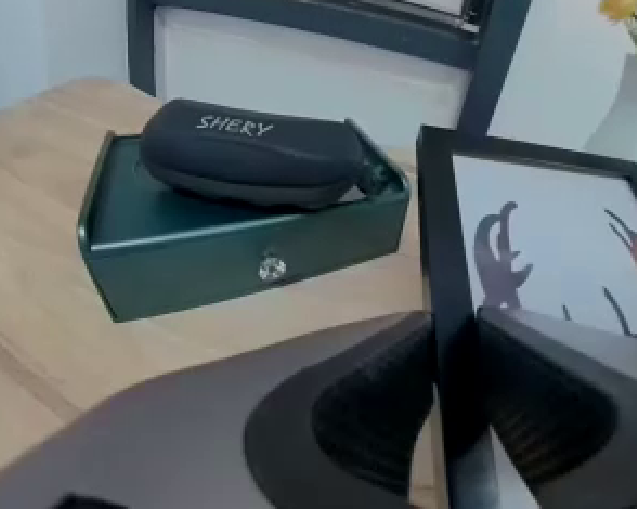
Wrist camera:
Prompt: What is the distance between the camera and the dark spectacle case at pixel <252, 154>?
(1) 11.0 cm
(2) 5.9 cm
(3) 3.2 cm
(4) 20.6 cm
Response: 4

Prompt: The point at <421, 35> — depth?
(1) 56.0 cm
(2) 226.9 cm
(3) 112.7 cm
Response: 1

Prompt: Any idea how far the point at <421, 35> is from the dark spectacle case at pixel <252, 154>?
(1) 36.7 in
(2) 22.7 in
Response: 2

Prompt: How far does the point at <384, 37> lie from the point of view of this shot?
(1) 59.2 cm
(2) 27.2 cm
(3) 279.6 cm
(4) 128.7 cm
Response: 1

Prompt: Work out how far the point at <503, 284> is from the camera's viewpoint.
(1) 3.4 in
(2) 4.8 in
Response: 2

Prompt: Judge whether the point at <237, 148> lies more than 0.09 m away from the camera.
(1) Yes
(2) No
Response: 1

